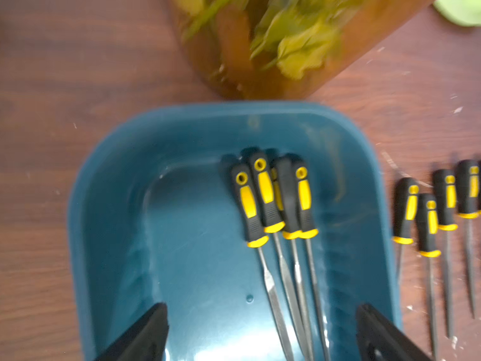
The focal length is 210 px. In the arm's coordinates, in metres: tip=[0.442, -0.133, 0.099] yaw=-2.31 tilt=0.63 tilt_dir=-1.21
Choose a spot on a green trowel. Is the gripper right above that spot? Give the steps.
Green trowel: pixel (465, 4)
Where the gripper would land: (227, 262)
Offset right in the picture: about 0.281 m
Offset up in the picture: about 0.267 m
Picture right, in the arm's axes = (cos(yaw), sin(yaw)) = (cos(-2.31), sin(-2.31)) = (-0.674, -0.739)
Picture up, in the arm's axes = (-sin(yaw), cos(yaw)) = (0.739, -0.674)
Move = offset right * picture right + offset up * picture up = 0.281 * (-0.674, -0.739) + 0.267 * (0.739, -0.674) = (0.008, -0.388) m
New position = tip + move = (0.442, -0.133) + (0.008, -0.388) = (0.450, -0.521) m
Distance to move = sqrt(0.008^2 + (-0.388)^2) = 0.388 m
Lined up (within 0.02 m)? 0.388 >= 0.02, so no
